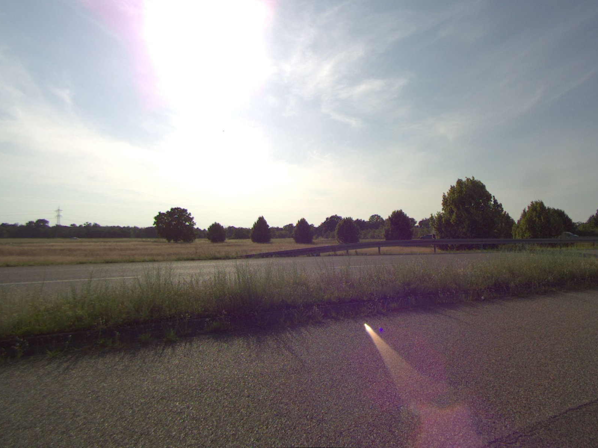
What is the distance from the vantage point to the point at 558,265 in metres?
9.75

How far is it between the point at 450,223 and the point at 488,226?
2.74 metres

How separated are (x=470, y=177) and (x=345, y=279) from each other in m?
24.6

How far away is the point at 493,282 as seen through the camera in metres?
8.22

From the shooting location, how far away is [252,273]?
647 cm

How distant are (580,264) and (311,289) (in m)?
8.61

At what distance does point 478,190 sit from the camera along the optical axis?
89.6 feet

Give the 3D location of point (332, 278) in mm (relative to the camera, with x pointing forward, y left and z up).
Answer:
(7012, -648, -1005)

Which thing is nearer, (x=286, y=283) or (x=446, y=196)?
(x=286, y=283)

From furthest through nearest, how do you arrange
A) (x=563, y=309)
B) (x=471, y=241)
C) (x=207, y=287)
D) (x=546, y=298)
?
(x=471, y=241)
(x=546, y=298)
(x=563, y=309)
(x=207, y=287)

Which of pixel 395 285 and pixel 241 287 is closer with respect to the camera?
pixel 241 287

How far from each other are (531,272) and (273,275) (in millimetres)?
6811

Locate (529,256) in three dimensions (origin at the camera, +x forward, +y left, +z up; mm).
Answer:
(9831, -6357, -854)

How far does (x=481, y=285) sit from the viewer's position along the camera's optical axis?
7.88m

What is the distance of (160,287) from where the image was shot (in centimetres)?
608

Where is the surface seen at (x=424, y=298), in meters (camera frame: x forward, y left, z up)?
(6.81, -2.36, -1.35)

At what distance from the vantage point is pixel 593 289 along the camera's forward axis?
828 centimetres

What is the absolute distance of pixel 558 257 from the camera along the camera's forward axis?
36.7 ft

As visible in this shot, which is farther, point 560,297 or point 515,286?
point 515,286

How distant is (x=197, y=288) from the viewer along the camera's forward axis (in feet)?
19.7

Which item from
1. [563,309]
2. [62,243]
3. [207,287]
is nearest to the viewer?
[207,287]

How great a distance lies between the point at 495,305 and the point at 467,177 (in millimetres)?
23790

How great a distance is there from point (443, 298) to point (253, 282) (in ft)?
12.3
